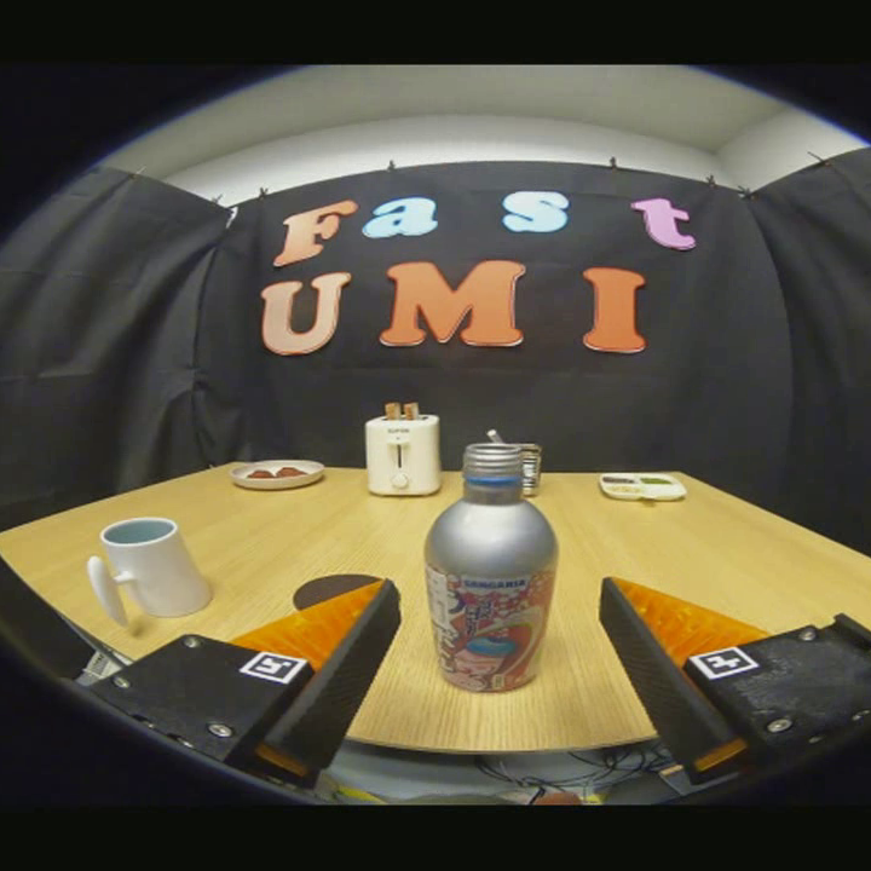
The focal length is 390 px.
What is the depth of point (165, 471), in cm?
92.9
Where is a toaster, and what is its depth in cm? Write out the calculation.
Position in the image: (402, 455)
Edges: (367, 457), (438, 453)
Size in pixels = √((438 − 367)² + (457 − 453)²) = 71 px
True size ≈ 14.0 cm
Depth = focal length × true size / size in pixels = 390 × 14.0 / 71 = 76.9 cm
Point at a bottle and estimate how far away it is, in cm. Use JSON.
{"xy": [491, 570], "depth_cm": 17.7}
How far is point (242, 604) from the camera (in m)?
0.278
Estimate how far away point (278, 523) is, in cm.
53.0
